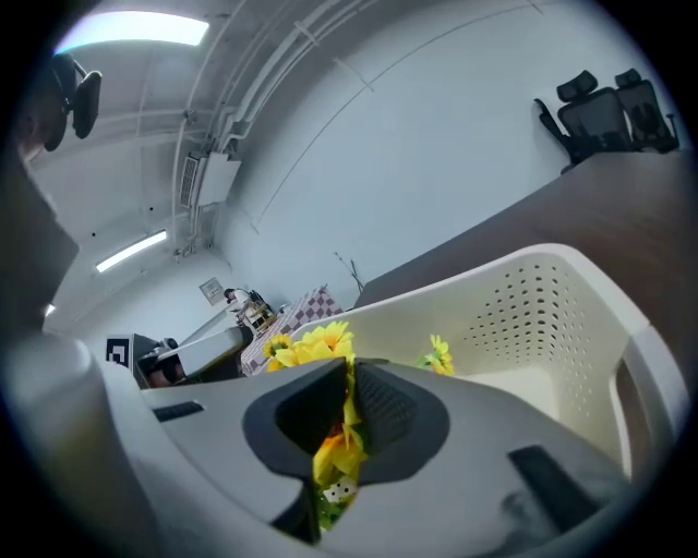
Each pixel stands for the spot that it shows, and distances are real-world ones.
- Checking: how far is point (x=424, y=280) from point (x=385, y=183)?
- Around 1.38m.
- Checking: how far is point (x=278, y=303) from point (x=455, y=213)?
- Around 3.38m.
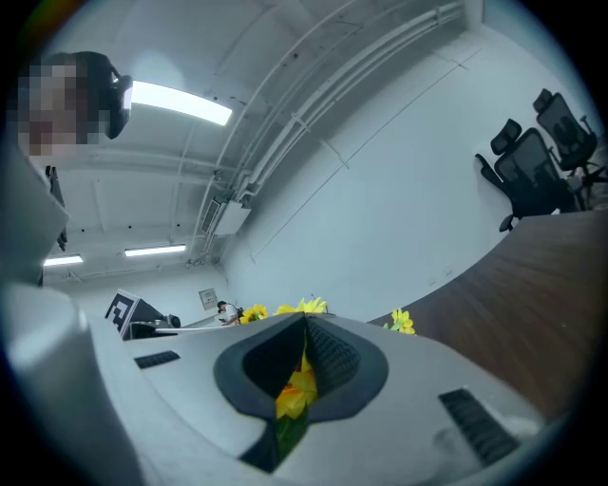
- Checking: how far is point (x=225, y=146) from point (x=404, y=241)?
- Around 2.36m.
- Checking: how far is point (x=415, y=252) from point (x=367, y=158)?
- Around 1.22m.
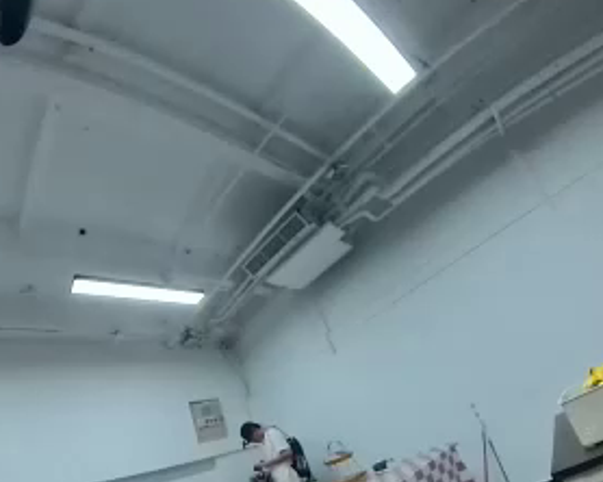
- Checking: how far is point (x=393, y=354) from point (x=170, y=209)?
- Around 2.46m.
- Checking: how far is point (x=109, y=122) from point (x=367, y=40)?
- Around 1.78m.
